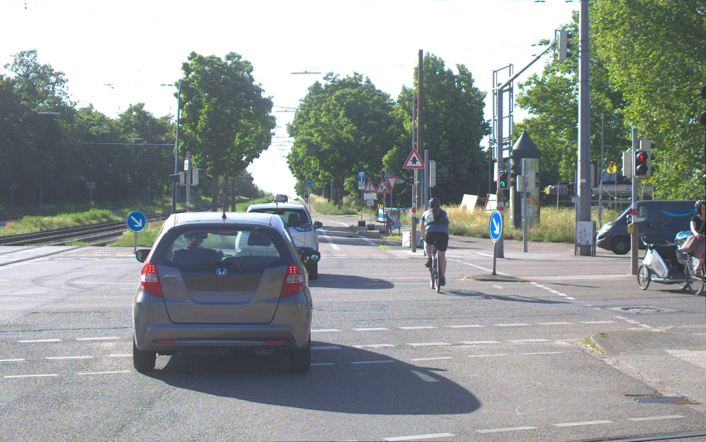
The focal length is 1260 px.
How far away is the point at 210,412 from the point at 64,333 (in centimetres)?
648

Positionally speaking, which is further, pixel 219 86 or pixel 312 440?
pixel 219 86

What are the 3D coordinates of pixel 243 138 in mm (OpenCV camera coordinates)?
(-5424, -3913, 63657)

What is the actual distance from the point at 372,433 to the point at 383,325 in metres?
8.23

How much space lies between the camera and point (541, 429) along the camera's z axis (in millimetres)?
9387

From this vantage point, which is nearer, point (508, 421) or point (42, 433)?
point (42, 433)

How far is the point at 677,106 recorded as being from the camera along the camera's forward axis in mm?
58191

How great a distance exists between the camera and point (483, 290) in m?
24.1

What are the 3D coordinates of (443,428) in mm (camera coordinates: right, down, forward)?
(692, 1568, 9386)

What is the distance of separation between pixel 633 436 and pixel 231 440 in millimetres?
2884

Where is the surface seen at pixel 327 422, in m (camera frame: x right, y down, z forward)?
(-0.18, 1.57, 9.69)

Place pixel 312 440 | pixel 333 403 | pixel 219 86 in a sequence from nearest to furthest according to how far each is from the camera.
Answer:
pixel 312 440 < pixel 333 403 < pixel 219 86

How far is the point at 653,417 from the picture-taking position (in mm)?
10031

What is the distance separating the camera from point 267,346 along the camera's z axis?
1097 cm

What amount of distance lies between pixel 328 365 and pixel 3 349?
382 cm

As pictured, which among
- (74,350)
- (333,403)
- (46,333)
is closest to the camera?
(333,403)

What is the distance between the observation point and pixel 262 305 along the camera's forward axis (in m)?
11.0

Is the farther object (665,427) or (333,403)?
(333,403)

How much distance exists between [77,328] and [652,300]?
10.7 m

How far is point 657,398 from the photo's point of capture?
11.2 m

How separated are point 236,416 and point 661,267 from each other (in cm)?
1601

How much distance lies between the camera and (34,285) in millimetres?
24767

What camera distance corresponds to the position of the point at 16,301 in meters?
20.7
